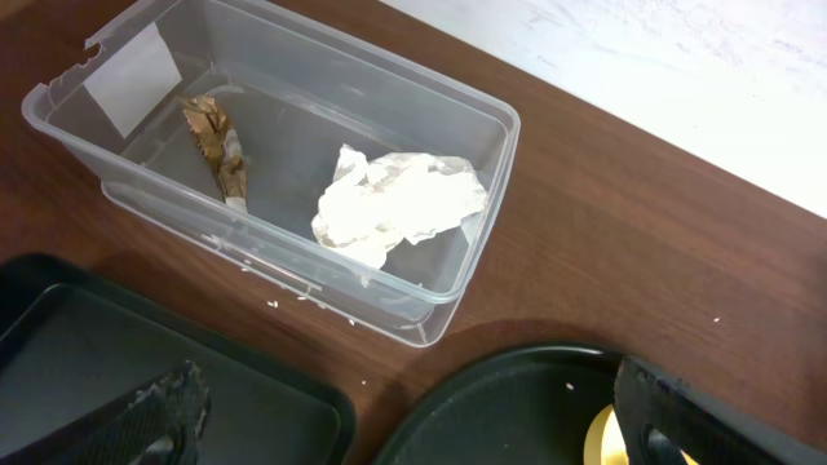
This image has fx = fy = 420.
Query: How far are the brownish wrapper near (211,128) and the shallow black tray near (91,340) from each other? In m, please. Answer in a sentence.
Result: The 3D distance between the brownish wrapper near (211,128) and the shallow black tray near (91,340) comes to 0.200 meters.
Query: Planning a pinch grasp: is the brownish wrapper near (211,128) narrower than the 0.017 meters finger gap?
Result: nope
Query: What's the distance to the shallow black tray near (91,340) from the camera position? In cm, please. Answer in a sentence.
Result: Relative to the camera, the shallow black tray near (91,340) sits at a depth of 30.9 centimeters.
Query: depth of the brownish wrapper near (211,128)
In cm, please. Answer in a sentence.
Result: The camera is separated from the brownish wrapper near (211,128) by 38.7 centimeters.
